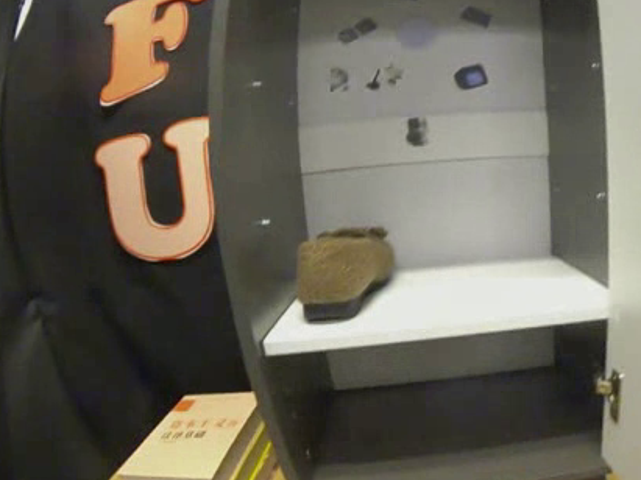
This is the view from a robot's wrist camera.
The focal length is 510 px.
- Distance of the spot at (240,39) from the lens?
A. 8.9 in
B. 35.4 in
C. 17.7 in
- C. 17.7 in
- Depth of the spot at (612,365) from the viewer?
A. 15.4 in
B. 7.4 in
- A. 15.4 in
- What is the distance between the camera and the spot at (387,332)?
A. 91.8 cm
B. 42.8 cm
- B. 42.8 cm
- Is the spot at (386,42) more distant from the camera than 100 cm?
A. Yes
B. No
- B. No
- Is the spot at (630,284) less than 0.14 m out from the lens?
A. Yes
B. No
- B. No
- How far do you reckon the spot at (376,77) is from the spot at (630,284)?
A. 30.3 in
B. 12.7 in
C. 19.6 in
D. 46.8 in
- C. 19.6 in
